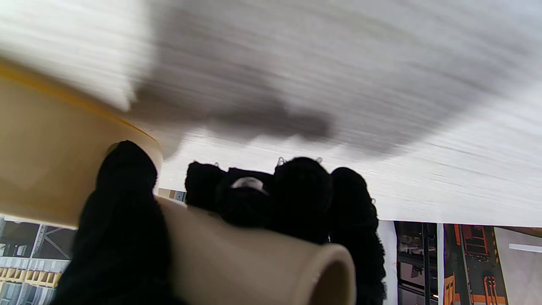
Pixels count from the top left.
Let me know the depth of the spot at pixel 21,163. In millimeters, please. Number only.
75
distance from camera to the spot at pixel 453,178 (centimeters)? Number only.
14
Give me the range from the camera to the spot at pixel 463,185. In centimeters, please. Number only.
15
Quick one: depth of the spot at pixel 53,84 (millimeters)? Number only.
89
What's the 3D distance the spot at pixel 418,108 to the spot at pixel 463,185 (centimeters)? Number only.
12
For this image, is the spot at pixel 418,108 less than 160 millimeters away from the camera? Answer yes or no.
yes
